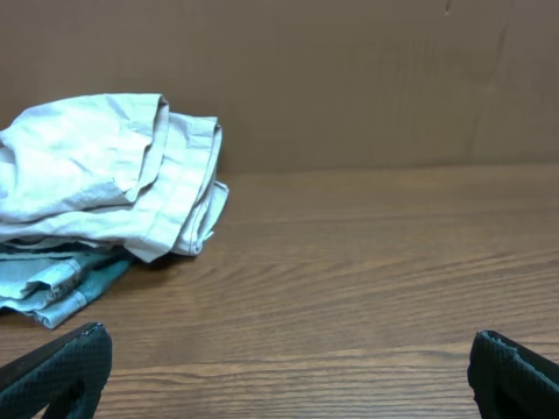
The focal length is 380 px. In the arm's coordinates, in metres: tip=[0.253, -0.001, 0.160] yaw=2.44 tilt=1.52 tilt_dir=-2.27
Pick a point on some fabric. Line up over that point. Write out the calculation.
Fabric: at (43, 198)
Spot straight below the gripper: below the image
Offset right in the image ≈ -0.219 m
Offset up in the image ≈ 0.228 m
Image right, in the arm's axes = (cos(yaw), sin(yaw)) = (cos(2.44), sin(2.44)) = (-0.764, 0.645)
Image up, in the arm's axes = (-sin(yaw), cos(yaw)) = (-0.645, -0.764)
Move = offset right · image right + offset up · image up = -0.219 · (-0.764, 0.645) + 0.228 · (-0.645, -0.764) = (0.020, -0.315) m
Target = tip + move = (0.253, -0.001) + (0.020, -0.315) = (0.273, -0.316) m
Length of the move = √(0.020² + (-0.315)²) = 0.316 m
Lined up before the move (within 0.02 m)? 0.316 ≥ 0.02, so no
